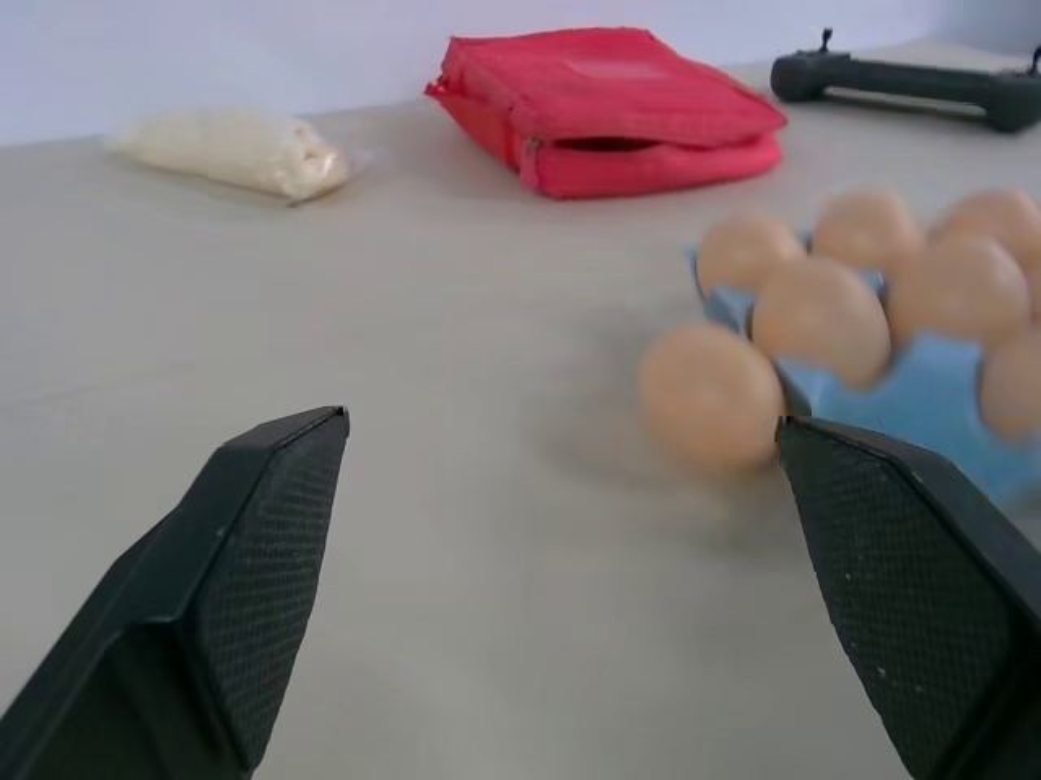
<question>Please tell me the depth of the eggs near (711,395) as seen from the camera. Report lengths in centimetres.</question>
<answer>17.3 centimetres.</answer>
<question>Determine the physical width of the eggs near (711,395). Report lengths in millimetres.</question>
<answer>38 millimetres.</answer>
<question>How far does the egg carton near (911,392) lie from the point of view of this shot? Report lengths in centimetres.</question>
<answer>17.6 centimetres.</answer>
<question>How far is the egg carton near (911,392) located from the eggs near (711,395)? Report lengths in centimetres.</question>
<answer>5.7 centimetres.</answer>
